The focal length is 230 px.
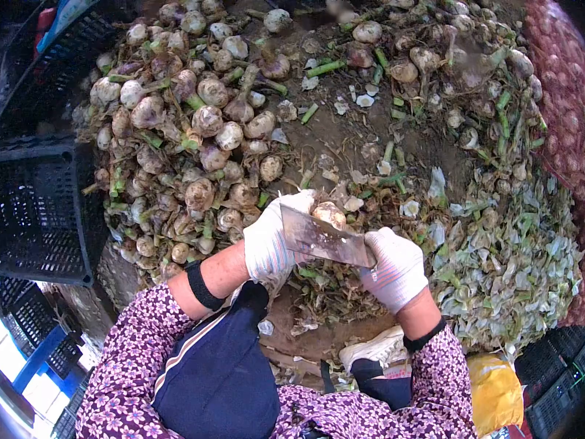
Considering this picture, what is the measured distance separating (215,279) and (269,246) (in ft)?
0.251

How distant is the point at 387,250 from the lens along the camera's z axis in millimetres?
264

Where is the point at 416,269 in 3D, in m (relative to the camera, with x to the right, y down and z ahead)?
(0.174, 0.070, 0.276)

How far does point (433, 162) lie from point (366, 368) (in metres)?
0.544

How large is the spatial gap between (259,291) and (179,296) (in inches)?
5.11

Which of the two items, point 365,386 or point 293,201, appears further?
point 365,386

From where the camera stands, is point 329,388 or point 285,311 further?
point 285,311

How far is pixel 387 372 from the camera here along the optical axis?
0.624 m

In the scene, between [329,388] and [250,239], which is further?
[329,388]

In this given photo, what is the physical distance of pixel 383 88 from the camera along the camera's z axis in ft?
1.231

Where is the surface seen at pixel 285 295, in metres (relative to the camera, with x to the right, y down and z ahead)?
(-0.018, 0.185, 0.526)

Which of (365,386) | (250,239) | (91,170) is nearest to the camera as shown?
(250,239)

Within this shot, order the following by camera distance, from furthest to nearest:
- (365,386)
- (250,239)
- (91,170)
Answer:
1. (365,386)
2. (91,170)
3. (250,239)

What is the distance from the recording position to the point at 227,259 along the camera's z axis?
0.840ft

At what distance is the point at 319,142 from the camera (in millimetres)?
413

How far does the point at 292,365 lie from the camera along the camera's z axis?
57.8 cm

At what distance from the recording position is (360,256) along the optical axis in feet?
0.899

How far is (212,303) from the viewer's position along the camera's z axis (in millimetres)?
266

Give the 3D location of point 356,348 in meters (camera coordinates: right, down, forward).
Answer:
(0.191, 0.383, 0.570)

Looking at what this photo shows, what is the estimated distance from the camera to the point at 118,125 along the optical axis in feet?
0.866

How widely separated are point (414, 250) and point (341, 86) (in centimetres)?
32.7

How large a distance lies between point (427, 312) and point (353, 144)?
0.328m

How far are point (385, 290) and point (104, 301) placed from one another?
86.5 centimetres
